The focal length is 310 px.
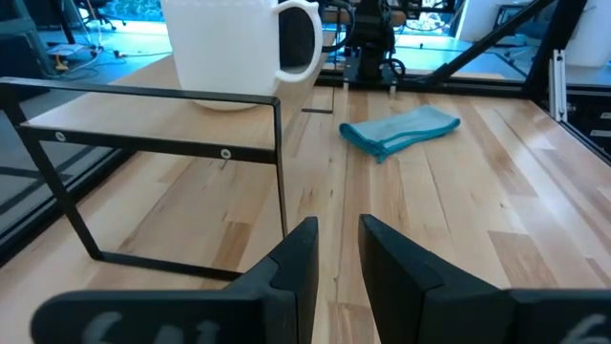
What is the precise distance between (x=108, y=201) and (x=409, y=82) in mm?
641

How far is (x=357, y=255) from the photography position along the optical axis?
32.3 centimetres

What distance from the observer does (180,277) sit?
298 millimetres

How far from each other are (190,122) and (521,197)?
416 millimetres

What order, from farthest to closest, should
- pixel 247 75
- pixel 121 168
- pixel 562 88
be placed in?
pixel 562 88
pixel 121 168
pixel 247 75

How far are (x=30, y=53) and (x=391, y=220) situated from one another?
3705mm

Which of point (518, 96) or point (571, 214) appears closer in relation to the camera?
point (571, 214)

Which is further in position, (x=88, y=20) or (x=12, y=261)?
(x=88, y=20)

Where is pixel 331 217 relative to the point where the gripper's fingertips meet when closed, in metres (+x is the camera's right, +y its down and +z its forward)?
(0.018, 0.031, 0.262)

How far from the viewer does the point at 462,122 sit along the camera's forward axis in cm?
59.4

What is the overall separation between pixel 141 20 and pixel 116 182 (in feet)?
17.528

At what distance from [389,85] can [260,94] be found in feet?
1.719

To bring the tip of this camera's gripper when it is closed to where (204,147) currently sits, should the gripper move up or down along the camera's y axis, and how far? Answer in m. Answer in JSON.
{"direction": "up", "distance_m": 0.038}

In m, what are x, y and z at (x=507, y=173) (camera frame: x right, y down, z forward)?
(0.293, -0.003, 0.453)

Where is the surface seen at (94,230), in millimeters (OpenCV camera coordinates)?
(-239, 62, 343)

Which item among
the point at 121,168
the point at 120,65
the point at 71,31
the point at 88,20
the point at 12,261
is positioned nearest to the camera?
the point at 12,261

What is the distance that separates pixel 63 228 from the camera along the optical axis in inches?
13.55

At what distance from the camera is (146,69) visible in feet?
1.133

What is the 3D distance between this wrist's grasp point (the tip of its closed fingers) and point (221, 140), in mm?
133

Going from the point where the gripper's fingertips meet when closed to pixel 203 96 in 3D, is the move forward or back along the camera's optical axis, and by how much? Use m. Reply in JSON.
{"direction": "forward", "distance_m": 0.085}

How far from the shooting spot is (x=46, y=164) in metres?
0.254

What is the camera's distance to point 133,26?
15.379 ft

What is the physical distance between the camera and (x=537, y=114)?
2.087ft

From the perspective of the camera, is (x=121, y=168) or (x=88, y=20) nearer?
(x=121, y=168)

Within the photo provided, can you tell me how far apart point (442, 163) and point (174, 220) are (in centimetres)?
38.5

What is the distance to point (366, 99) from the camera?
2.219 ft

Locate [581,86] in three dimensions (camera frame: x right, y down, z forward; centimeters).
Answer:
(62.5, -20.3, 70.0)
